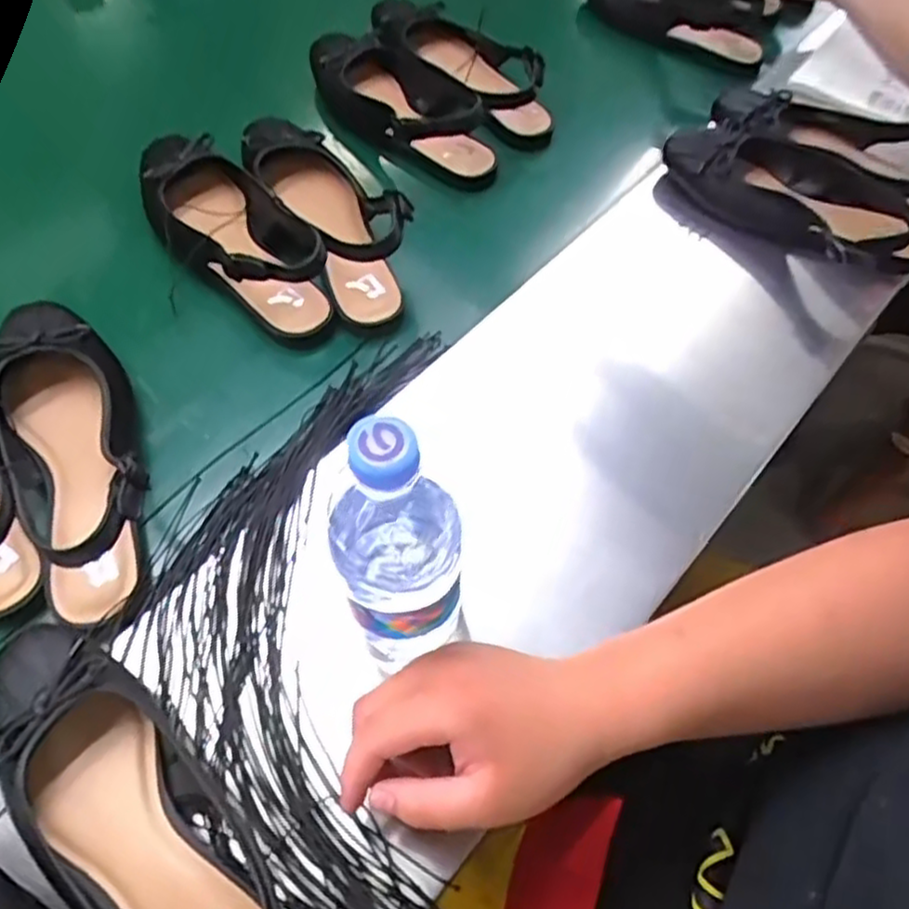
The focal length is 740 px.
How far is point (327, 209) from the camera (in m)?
0.62
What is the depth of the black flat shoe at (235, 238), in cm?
65.4
